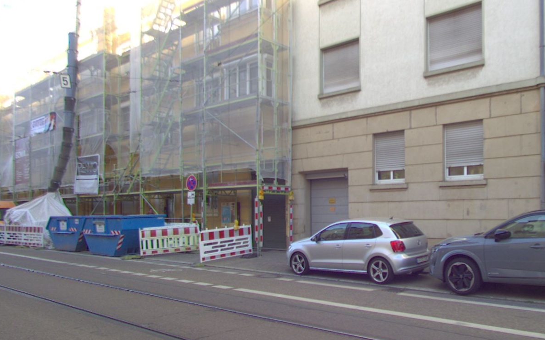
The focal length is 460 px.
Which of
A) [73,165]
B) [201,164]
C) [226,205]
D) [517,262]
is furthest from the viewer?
[73,165]

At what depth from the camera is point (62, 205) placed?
25.7 m

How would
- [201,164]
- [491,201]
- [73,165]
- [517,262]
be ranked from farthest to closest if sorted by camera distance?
[73,165] > [201,164] > [491,201] > [517,262]

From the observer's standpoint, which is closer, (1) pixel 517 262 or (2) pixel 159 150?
(1) pixel 517 262

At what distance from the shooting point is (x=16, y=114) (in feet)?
111

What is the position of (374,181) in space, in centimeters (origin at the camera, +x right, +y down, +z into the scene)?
(332, 38, 1456)

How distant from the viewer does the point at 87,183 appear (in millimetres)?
25031

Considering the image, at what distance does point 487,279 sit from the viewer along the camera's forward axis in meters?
8.36

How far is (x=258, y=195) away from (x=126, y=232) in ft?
16.6

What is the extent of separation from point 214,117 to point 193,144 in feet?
14.0

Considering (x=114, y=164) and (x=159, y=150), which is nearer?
(x=159, y=150)

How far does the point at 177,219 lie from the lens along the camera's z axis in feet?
74.1

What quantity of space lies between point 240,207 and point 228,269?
225 inches

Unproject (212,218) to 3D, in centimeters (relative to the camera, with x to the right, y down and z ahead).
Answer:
(-253, 205, 2009)

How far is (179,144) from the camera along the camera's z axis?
2248 cm

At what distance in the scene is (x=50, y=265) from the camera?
1525cm

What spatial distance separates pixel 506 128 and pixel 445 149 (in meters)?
1.84

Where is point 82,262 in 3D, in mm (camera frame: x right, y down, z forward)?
(-6357, 3098, 16241)

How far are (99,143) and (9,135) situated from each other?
16558 millimetres

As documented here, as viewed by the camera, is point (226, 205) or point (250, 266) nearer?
point (250, 266)

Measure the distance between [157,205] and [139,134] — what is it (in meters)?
4.20

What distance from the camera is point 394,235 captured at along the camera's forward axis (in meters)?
9.67

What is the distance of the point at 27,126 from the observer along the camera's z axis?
3195 cm
